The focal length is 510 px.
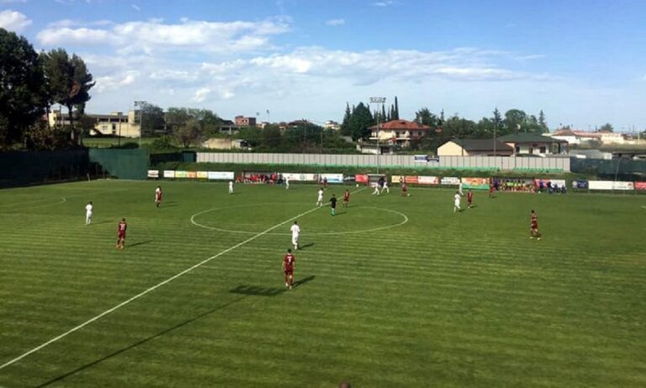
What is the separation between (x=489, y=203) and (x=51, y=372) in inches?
1730

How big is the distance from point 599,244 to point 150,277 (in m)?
23.7

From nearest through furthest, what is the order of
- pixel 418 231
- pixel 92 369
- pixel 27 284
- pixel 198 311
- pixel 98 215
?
pixel 92 369 → pixel 198 311 → pixel 27 284 → pixel 418 231 → pixel 98 215

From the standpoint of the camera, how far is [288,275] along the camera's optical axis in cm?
1955

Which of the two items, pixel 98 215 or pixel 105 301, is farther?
pixel 98 215

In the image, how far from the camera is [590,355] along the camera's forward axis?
1354 centimetres

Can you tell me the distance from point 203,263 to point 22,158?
59.0 metres

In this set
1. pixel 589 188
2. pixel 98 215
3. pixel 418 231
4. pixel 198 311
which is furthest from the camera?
pixel 589 188

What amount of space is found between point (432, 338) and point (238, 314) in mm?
6267

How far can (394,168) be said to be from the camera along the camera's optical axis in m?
77.6

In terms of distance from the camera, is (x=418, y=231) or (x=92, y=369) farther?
(x=418, y=231)

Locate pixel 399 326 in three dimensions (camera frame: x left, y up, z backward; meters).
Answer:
(-2.34, -4.05, -15.70)

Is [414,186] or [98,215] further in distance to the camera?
[414,186]

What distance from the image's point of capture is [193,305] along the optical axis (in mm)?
17688

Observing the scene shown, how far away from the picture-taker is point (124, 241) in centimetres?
2867

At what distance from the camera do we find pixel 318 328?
50.8 feet

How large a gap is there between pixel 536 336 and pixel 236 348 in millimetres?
8619

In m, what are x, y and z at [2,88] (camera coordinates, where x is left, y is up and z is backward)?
(44.39, 14.54, -70.81)

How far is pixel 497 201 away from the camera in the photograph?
51.6 metres

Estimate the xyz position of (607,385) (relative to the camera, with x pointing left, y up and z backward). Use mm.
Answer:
(-6592, -4420, -11852)

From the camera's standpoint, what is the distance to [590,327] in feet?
51.2

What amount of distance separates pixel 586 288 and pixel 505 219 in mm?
18748

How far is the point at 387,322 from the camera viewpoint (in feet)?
52.5
